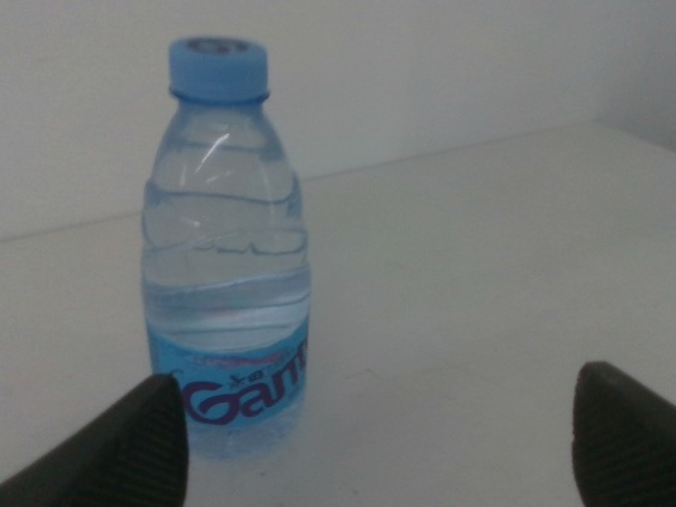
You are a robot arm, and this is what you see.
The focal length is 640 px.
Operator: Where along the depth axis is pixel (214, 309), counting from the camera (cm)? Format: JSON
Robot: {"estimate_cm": 21.6}
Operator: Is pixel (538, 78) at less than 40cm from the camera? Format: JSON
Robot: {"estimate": false}
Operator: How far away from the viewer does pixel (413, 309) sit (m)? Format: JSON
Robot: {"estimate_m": 0.379}
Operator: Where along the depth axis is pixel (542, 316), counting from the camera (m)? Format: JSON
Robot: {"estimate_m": 0.374}
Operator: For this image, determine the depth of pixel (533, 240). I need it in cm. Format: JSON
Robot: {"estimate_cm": 45.3}
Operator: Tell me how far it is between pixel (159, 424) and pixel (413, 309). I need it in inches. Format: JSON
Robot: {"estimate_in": 11.1}
